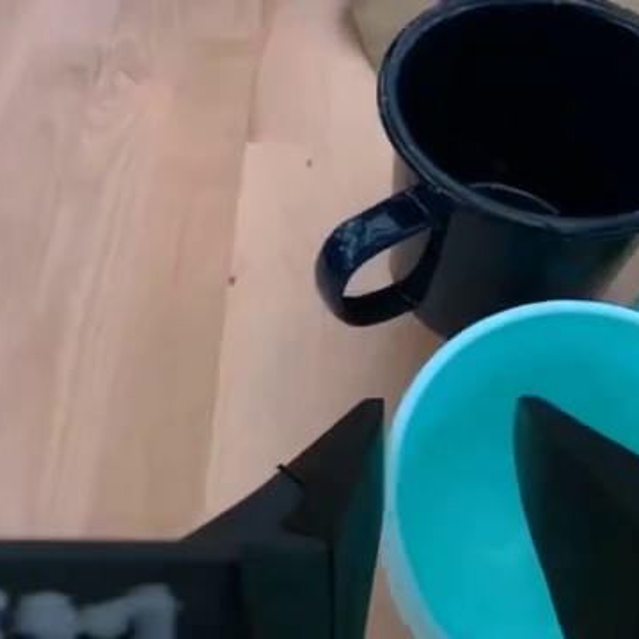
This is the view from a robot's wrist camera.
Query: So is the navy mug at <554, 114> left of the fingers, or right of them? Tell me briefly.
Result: Right, I think.
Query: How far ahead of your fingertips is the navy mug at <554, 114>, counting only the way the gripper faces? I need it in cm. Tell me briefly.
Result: The navy mug at <554, 114> is 13.3cm ahead.
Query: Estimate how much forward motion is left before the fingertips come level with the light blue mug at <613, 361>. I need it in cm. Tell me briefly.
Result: Approx. 2.8cm.
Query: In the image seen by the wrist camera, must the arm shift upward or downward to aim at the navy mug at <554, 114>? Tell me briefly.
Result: The answer is up.
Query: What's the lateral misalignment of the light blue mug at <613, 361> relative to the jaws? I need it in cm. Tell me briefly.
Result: Just about 4.1cm to the right.
